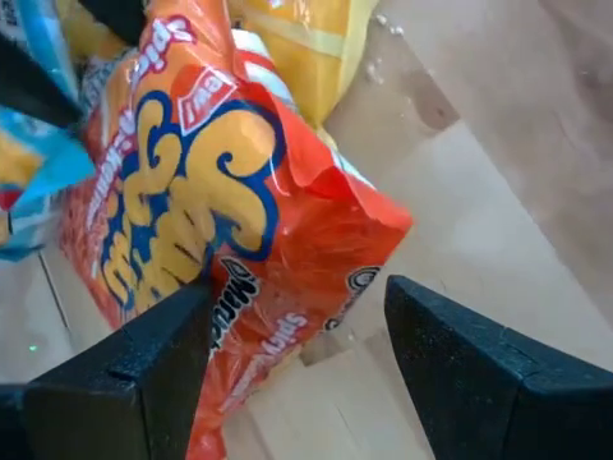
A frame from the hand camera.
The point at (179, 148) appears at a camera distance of 10.1 centimeters.
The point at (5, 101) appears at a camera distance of 9.9 centimeters.
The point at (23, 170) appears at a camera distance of 13.0 centimeters.
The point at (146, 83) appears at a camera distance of 10.5 centimeters.
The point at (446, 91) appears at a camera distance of 12.7 centimeters.
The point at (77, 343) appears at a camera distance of 20.9 centimeters.
